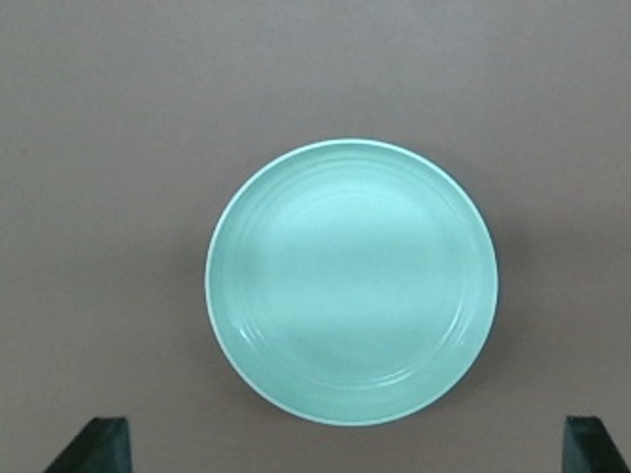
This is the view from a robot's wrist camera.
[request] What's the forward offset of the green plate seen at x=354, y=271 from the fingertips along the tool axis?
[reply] 34.9 centimetres.
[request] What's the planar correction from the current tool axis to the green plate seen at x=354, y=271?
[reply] 1.9 centimetres left, then 5.0 centimetres down.
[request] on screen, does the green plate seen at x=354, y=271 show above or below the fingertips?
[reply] Above.
